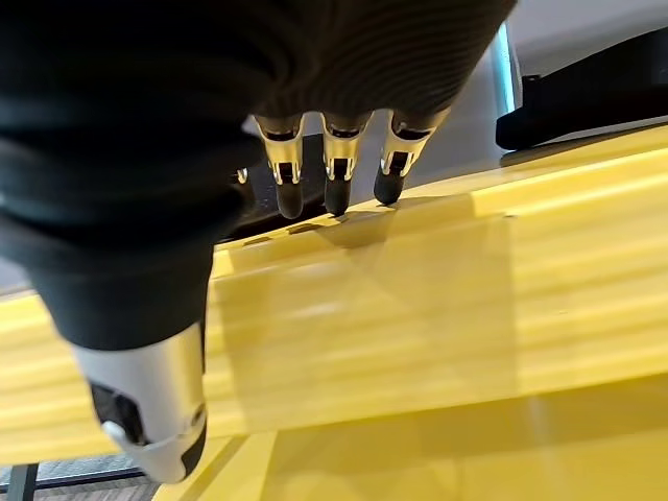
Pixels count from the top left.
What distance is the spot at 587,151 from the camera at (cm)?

Close to 19cm.

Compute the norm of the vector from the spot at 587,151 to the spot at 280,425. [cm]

Straight line: 22cm.

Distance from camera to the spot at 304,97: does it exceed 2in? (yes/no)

yes

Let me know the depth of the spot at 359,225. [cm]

Approximately 11cm.

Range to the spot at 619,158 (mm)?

94mm from the camera.

